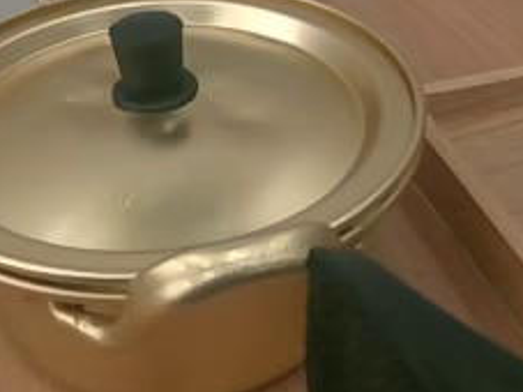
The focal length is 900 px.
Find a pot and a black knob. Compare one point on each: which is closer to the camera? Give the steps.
Pot: at (201, 344), depth ~ 24.9 cm
Black knob: at (150, 61), depth ~ 27.7 cm
Compare the depths: 24.9 < 27.7
Closer to the camera: pot
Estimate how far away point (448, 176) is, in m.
0.334
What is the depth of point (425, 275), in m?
0.319
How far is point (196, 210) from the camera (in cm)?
24.9
